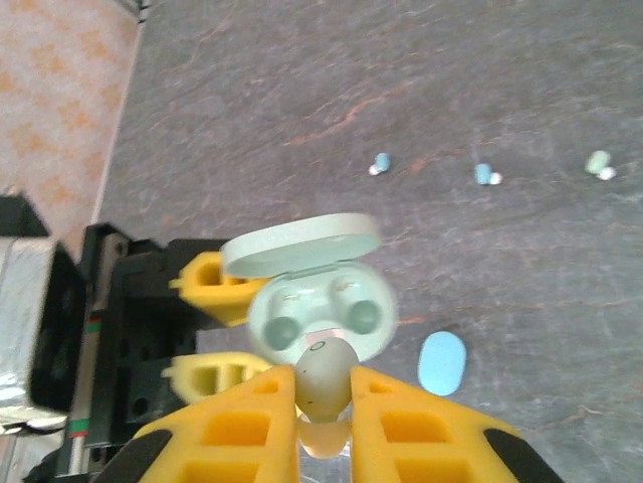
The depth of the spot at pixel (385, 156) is 446mm.
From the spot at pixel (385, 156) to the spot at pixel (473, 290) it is 174mm.
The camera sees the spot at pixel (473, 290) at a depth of 390mm.
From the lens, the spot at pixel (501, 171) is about 399mm away.
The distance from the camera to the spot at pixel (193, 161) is 595mm.
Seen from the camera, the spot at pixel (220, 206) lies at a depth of 555mm.
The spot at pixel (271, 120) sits 543mm from the camera.
